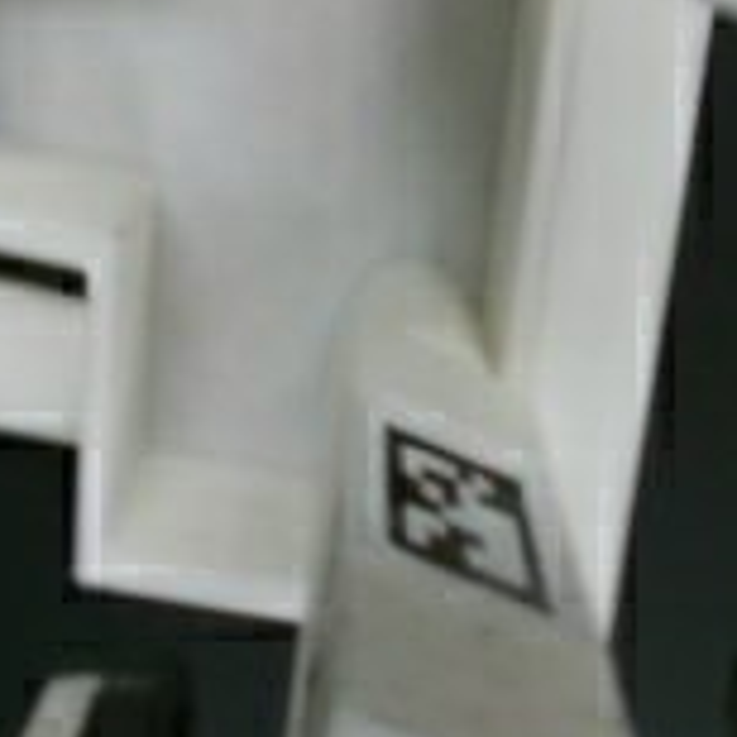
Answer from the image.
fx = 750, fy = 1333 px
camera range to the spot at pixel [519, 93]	5.2in.
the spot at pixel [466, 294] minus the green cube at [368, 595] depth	Can't see any green cube.
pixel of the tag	[457, 519]
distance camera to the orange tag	Not found.
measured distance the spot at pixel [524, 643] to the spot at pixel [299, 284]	3.2in.
